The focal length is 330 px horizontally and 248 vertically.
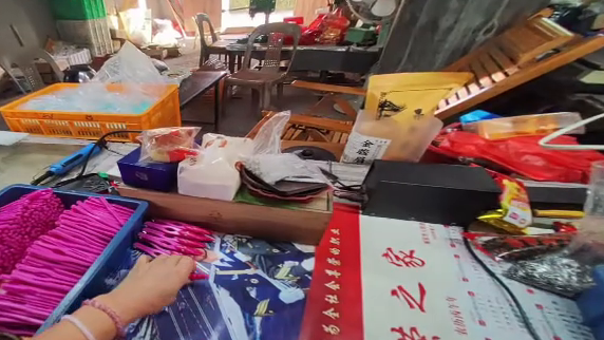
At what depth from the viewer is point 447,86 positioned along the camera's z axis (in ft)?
2.952

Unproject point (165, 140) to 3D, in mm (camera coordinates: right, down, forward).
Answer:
(-191, -61, 465)

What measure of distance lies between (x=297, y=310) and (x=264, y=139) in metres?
0.322

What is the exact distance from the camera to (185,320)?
1.263 feet

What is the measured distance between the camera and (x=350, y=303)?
1.565 ft

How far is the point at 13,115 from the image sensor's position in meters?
0.815

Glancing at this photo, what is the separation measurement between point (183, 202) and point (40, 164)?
49.2 centimetres

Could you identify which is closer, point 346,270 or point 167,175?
point 167,175

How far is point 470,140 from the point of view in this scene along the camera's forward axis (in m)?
0.912

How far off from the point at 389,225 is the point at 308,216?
0.193 metres

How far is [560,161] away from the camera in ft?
2.806

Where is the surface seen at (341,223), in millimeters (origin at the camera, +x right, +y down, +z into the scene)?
(64, 124, 634)

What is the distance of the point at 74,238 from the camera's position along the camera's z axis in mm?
390

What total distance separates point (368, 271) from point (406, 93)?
1.685 ft

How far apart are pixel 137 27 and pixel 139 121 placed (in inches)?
180.88

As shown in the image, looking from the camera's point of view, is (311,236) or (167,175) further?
(311,236)

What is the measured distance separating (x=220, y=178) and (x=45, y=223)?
1.074 feet

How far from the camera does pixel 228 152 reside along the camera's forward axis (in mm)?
487

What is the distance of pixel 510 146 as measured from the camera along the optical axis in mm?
864

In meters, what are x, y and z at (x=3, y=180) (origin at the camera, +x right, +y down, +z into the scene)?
(-0.673, 0.019, 0.601)
